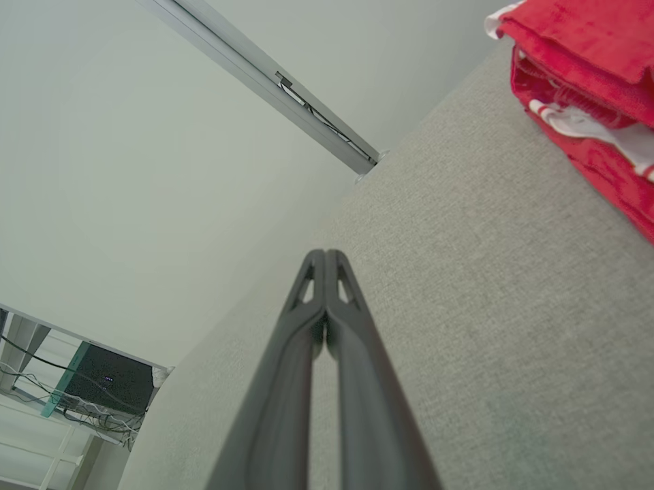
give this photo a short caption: gripper over a grey fabric surface
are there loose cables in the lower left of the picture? yes, a tangle of them
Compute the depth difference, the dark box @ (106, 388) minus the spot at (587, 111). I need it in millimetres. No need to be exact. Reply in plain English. The dark box @ (106, 388) is farther by 1550 mm.
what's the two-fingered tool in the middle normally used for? it's a gripper, used for grasping and picking things up.
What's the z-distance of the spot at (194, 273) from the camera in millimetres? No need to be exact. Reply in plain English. The depth is 909 mm.
